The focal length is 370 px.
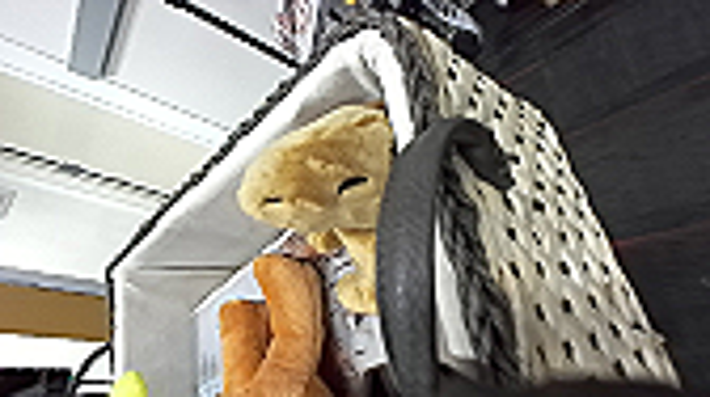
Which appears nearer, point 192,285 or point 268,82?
point 192,285

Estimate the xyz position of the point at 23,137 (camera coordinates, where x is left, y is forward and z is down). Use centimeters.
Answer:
(96.7, 110.2, -19.5)

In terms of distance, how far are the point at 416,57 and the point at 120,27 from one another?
83.0cm

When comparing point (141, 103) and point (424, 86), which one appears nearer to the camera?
point (424, 86)

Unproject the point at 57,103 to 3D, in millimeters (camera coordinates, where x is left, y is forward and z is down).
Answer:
(760, 969, -261)

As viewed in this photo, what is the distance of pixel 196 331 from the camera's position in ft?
1.293

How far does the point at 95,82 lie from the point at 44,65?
112 millimetres

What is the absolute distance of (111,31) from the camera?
2.538ft

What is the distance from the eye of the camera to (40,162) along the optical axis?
1.192m

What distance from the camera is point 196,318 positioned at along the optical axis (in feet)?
1.315

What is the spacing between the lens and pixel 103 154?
1125 millimetres

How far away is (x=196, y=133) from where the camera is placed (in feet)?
3.309

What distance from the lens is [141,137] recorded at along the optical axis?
104.0 cm

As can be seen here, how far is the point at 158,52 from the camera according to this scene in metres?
0.811

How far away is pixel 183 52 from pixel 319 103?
0.724 m

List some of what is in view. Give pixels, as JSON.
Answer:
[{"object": "basket", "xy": [530, 238]}, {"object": "orange-brown plush toy", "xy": [289, 314]}]

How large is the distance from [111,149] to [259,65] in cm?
60.1

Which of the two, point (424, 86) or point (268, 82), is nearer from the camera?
point (424, 86)
